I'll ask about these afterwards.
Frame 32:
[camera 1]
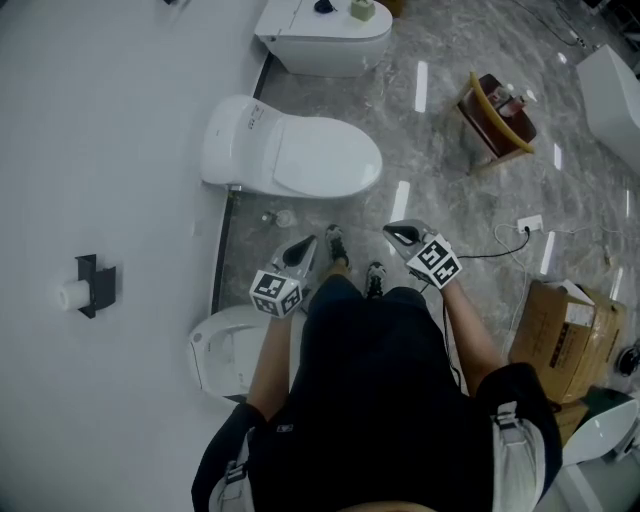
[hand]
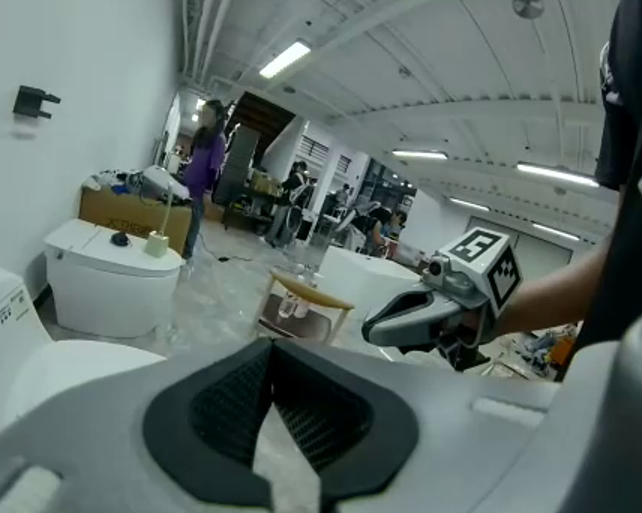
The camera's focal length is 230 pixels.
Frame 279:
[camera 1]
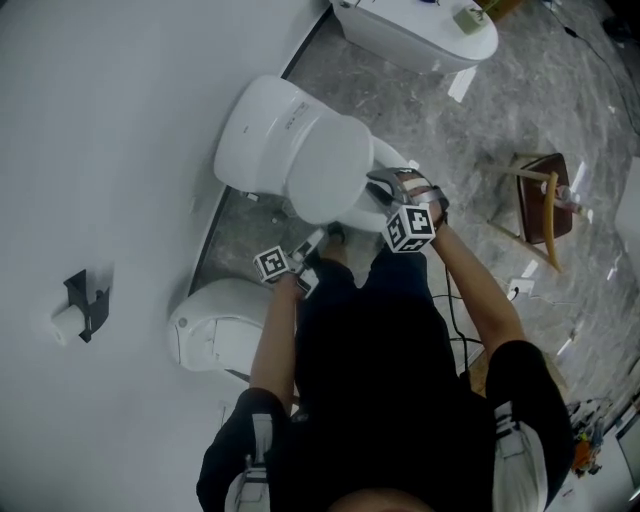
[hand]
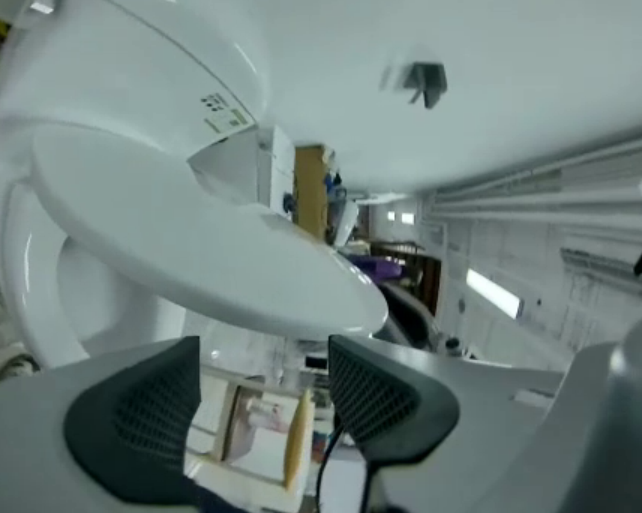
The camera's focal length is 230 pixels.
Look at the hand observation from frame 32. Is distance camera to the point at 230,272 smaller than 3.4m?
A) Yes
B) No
A
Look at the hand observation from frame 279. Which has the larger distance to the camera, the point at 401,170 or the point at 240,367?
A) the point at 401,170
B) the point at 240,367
A
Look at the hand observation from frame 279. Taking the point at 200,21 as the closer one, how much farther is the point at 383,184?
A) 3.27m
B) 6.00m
A
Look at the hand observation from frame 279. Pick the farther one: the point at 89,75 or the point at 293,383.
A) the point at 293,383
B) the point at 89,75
A
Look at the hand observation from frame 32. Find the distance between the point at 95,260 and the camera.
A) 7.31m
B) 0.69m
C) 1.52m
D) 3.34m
B
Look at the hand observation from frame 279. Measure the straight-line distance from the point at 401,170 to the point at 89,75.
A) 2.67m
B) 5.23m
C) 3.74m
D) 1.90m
A
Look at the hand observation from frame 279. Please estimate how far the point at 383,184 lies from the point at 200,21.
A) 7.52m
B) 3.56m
B
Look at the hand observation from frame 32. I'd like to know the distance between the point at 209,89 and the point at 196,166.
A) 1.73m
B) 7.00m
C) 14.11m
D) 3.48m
D
